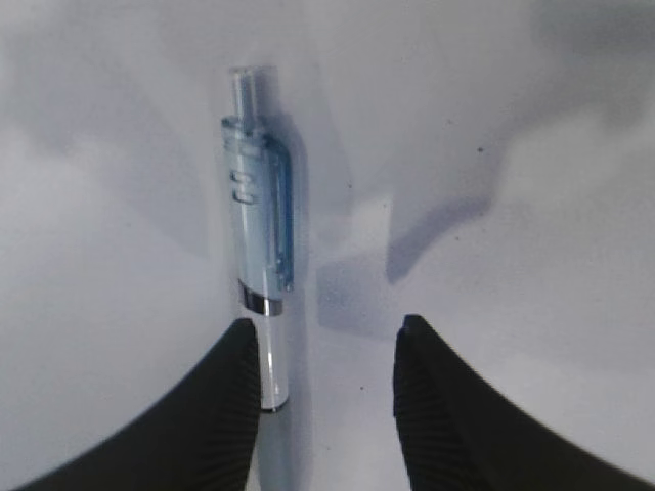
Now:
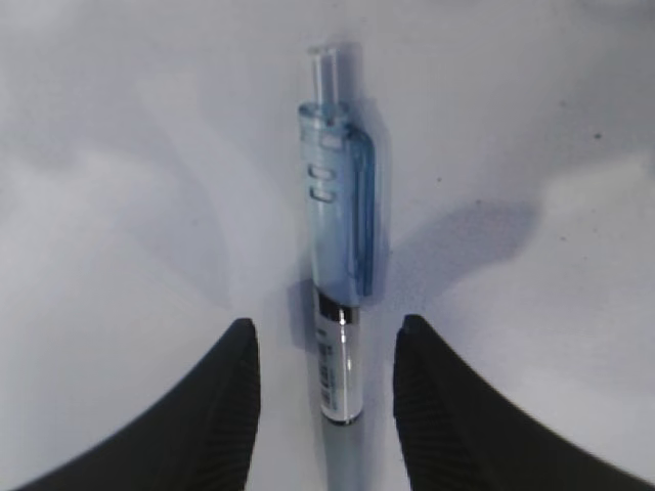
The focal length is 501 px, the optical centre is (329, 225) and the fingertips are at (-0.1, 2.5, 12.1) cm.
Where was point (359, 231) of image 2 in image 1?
[279, 231]
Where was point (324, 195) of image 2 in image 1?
[246, 198]
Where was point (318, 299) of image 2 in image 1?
[242, 292]
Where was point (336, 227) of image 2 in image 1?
[258, 227]
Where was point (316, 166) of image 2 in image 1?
[238, 171]
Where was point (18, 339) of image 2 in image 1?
out of view
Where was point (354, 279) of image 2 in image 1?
[276, 275]
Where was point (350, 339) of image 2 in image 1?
[275, 330]
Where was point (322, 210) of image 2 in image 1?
[245, 211]
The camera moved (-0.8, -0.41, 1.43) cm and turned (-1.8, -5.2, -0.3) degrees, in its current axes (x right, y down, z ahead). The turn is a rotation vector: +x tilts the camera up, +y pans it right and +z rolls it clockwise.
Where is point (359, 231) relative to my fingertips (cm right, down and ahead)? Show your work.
Match in image 1: (279, 231)
Lens distortion: small
Corrected for the turn = (279, 231) rotated by (1.8, 5.2, 0.3) degrees = (325, 215)
Shift in x = 325 - 359 = -34 px
Pixels from centre = 325 - 329 = -4 px
Depth = (focal length · move right - pixels from centre · move ahead) / shift = (501 · (-0.8) - (-4) · 1.43) / (-34) = (-400.8 - (-5.72)) / (-34) = -395.08 / (-34) = 11.6 cm
Right of the camera = (x - centre x) · depth / focal length = (359 - 329) · 11.6 / 501 = 0.7 cm
Down from the camera = (y - centre y) · depth / focal length = (231 - 225) · 11.6 / 501 = 0.1 cm
From the fingertips = (right, down, depth) - fingertips = (0.7, 0.1, 11.6) - (-0.1, 2.5, 12.1) = (0.8, -2.4, -0.5) cm
Between the fingers? no
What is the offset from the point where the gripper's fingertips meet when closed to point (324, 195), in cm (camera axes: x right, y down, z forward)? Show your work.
Match in image 1: (246, 198)
Lens distortion: small
Corrected for the turn = (246, 198) rotated by (1.8, 5.2, 0.3) degrees = (292, 182)
Shift in x = 292 - 324 = -32 px
Pixels from centre = 292 - 329 = -37 px
Depth = (focal length · move right - pixels from centre · move ahead) / shift = (501 · (-0.8) - (-37) · 1.43) / (-32) = (-400.8 - (-52.91)) / (-32) = -347.89 / (-32) = 10.9 cm
Right of the camera = (x - centre x) · depth / focal length = (324 - 329) · 10.9 / 501 = -0.1 cm
Down from the camera = (y - centre y) · depth / focal length = (195 - 225) · 10.9 / 501 = -0.7 cm
From the fingertips = (right, down, depth) - fingertips = (-0.1, -0.7, 10.9) - (-0.1, 2.5, 12.1) = (0.0, -3.2, -1.2) cm
Between the fingers? no
